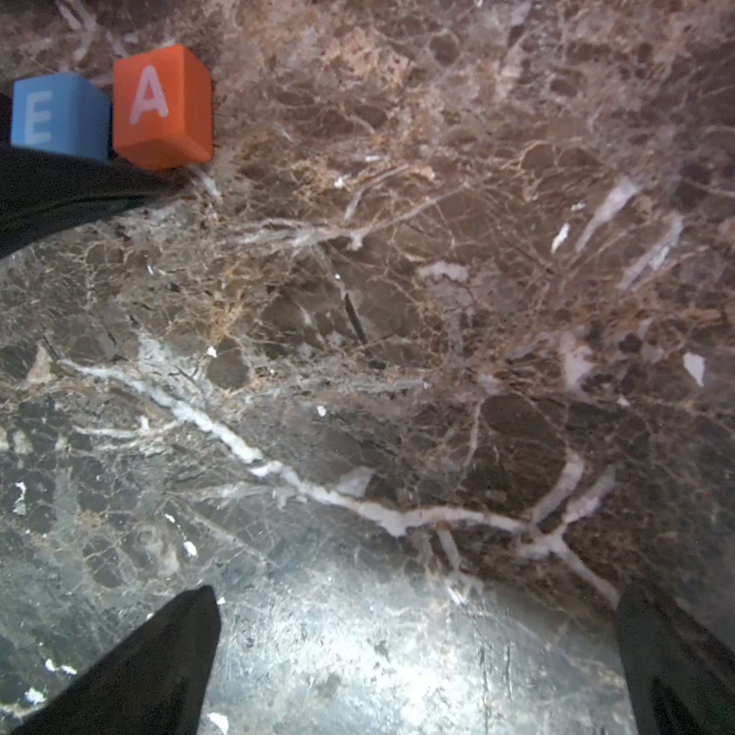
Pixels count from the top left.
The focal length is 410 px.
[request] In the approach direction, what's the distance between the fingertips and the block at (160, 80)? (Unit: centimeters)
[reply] 10.3 centimeters
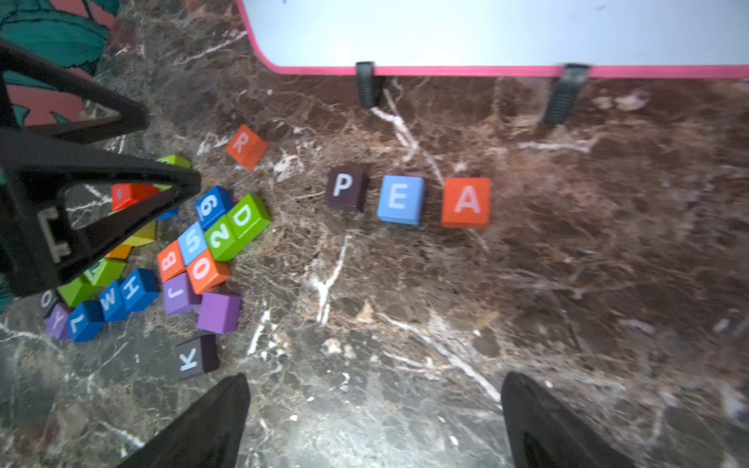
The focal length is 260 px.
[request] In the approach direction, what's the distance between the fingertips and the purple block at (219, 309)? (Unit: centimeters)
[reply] 11.5 centimeters
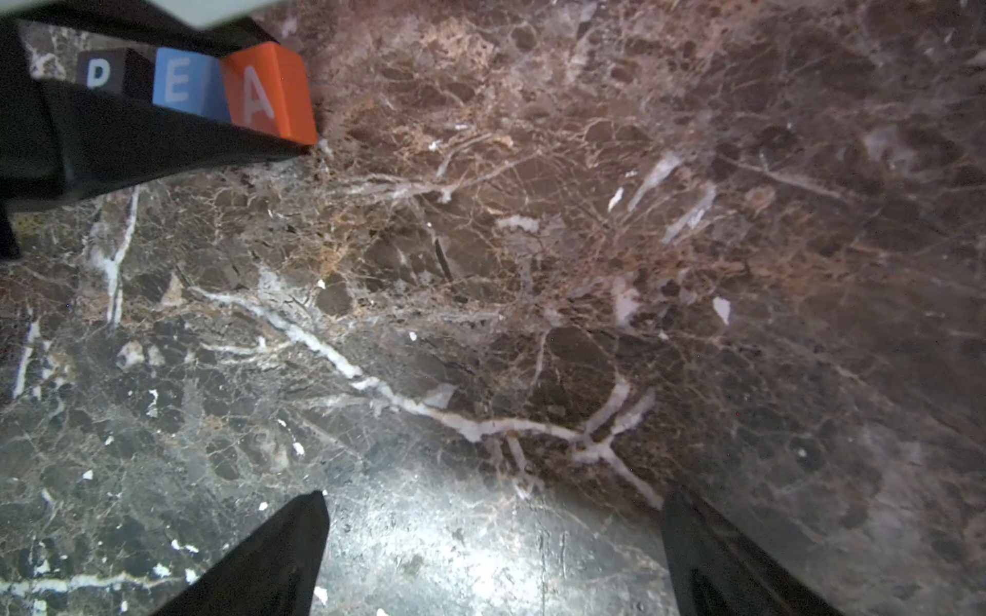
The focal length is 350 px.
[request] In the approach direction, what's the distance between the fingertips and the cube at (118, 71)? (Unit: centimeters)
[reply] 12.1 centimeters
